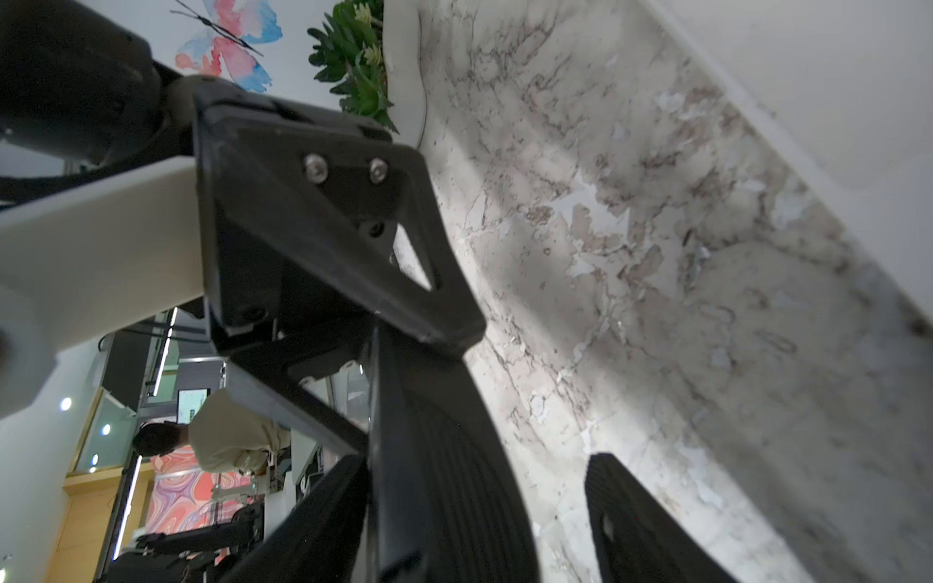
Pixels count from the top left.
The small succulent seen at [367, 90] is on the left or the right of the end effector? Answer in a sentence.
Answer: Relative to my fingers, the small succulent seen at [367, 90] is on my left.
Estimate how much forward motion is left before the fingertips draw level with the small succulent seen at [367, 90]. Answer in cm. Roughly is fine. Answer in a sentence.
Answer: To be level with the small succulent seen at [367, 90], the gripper must still advance 24 centimetres.
From the hand camera, give the small succulent seen at [367, 90]'s vertical offset from the gripper centerline. Answer in cm. Roughly is fine. Answer in a sentence.
Answer: In the wrist view, the vertical jog that puts the tool tip in line with the small succulent seen at [367, 90] is 10 centimetres up.
